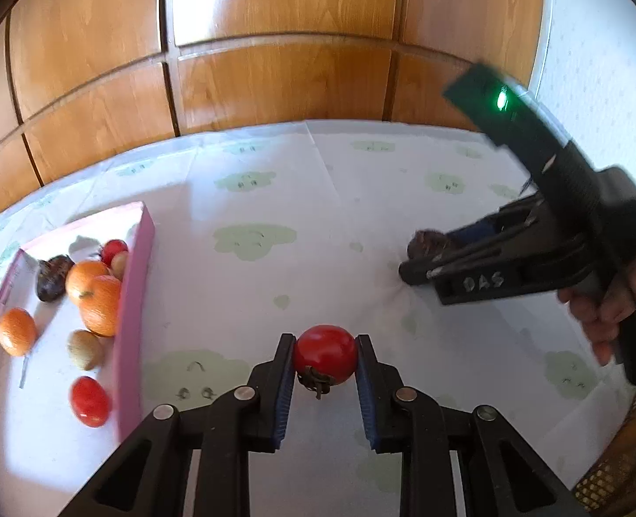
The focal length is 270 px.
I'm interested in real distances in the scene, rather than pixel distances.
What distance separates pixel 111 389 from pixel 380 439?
0.156m

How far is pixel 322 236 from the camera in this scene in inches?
8.72

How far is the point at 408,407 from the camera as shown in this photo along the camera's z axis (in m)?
0.065

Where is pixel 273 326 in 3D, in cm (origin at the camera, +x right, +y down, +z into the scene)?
(-2.8, 4.2, 16.0)

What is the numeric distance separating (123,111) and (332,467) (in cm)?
55.5

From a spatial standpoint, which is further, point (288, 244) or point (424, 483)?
point (288, 244)

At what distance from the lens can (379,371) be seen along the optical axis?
0.281 feet

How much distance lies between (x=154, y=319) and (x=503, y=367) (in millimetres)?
239

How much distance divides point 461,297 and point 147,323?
19.1cm

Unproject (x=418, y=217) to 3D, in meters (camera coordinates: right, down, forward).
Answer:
(0.097, -0.041, 0.249)

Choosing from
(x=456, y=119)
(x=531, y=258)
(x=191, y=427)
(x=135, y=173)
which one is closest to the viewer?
(x=191, y=427)

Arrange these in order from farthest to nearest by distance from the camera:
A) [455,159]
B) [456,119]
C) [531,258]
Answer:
[456,119], [455,159], [531,258]

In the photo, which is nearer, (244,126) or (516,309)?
(516,309)

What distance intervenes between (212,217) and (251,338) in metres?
0.131

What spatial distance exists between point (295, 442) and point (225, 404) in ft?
0.225

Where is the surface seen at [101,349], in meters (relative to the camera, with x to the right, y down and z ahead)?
(-0.139, 0.056, 0.123)

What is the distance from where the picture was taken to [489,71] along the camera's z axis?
0.073 m

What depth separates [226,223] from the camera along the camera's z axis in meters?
0.229

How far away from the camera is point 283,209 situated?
245 mm

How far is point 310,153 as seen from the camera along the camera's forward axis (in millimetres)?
329

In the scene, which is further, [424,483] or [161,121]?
[161,121]

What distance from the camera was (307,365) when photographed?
0.098 m

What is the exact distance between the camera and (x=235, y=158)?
1.045ft
